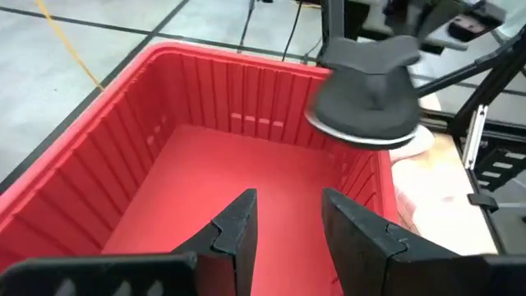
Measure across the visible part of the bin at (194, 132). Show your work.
True size ≈ 44.4 cm
Opposite edges: (46, 151), (392, 187)
Size in pixels = sqrt((392 - 46)^2 + (187 - 151)^2) = 348 px
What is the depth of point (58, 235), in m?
0.349
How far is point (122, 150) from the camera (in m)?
0.452
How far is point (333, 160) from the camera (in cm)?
60.3
